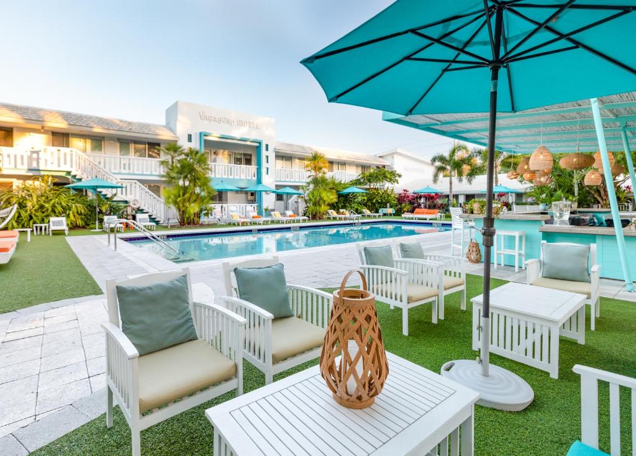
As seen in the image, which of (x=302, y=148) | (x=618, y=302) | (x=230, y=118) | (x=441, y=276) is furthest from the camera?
(x=302, y=148)

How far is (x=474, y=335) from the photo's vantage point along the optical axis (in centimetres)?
321

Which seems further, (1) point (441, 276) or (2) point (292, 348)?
(1) point (441, 276)

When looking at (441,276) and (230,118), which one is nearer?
(441,276)

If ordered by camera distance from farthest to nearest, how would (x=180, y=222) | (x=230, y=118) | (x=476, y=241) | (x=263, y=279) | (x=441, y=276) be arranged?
1. (x=230, y=118)
2. (x=180, y=222)
3. (x=476, y=241)
4. (x=441, y=276)
5. (x=263, y=279)

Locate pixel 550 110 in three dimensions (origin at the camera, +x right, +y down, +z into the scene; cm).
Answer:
(425, -215, 596)

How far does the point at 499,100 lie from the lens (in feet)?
11.6

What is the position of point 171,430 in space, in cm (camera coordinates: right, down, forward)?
(-96, 132, 213)

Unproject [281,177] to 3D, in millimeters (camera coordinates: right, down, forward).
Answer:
(-2634, -3608, 23250)

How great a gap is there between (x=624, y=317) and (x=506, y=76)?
3435 mm

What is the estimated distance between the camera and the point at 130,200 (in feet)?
51.9

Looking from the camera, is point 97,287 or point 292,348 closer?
point 292,348

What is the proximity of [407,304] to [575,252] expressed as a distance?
2406mm

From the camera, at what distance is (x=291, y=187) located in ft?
80.8

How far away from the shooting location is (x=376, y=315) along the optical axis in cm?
143

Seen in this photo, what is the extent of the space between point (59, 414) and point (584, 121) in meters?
9.31

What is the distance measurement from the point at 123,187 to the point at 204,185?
366cm

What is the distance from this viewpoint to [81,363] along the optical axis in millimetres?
2881

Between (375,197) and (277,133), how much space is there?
9.54 m

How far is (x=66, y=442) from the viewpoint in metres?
1.98

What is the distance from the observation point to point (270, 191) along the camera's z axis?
1909 cm

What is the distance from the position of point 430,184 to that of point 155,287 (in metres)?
32.4

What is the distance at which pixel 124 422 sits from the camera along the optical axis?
2.18 metres
